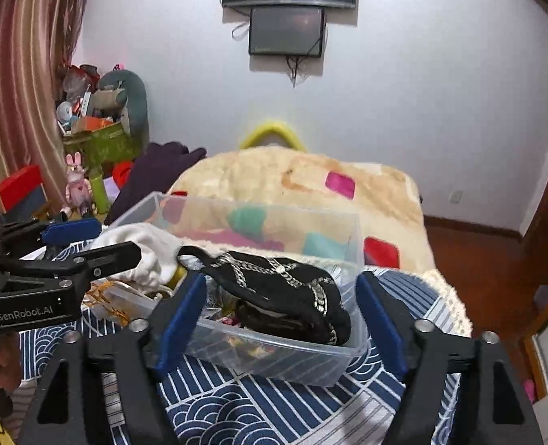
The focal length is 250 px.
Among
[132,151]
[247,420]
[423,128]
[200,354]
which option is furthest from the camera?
[132,151]

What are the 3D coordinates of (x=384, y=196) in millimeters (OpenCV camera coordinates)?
(309, -73, 651)

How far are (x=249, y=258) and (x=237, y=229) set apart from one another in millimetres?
96

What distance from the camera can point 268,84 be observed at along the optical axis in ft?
4.141

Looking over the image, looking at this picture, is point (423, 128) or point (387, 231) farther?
point (423, 128)

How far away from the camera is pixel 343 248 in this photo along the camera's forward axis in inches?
10.86

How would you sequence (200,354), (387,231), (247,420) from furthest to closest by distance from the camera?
(387,231) → (200,354) → (247,420)

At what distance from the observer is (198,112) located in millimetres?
1425

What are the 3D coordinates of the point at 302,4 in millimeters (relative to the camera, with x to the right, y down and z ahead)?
(137, -1113, 916)

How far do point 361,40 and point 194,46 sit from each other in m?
0.969

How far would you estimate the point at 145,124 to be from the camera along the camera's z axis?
1458mm

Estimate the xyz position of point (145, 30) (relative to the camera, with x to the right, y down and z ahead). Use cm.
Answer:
(-86.9, -126.1, 112.4)

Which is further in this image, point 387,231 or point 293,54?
point 293,54

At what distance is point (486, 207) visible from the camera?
1.350 meters

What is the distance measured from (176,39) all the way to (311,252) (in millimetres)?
1591

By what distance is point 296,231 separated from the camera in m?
0.280

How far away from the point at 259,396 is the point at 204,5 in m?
1.693

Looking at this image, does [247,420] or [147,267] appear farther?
[147,267]

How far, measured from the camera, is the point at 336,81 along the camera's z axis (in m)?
1.178

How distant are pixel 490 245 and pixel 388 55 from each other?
1512 millimetres

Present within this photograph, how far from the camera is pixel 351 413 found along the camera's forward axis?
0.138 meters

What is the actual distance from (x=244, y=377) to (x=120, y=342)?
14.6cm

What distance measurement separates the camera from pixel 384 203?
0.635 metres
